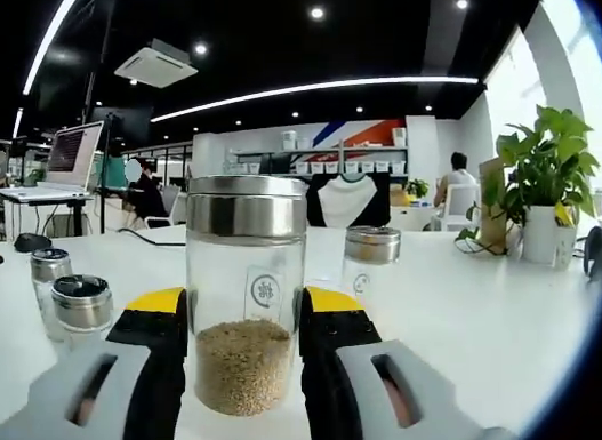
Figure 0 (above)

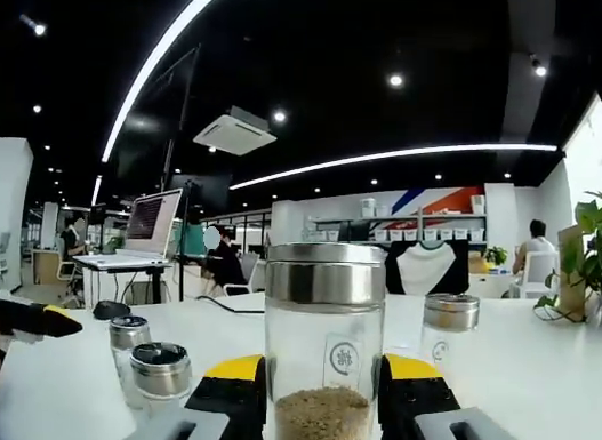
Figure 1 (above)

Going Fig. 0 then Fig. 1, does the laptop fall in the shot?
Yes
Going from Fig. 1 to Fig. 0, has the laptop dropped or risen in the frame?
Risen
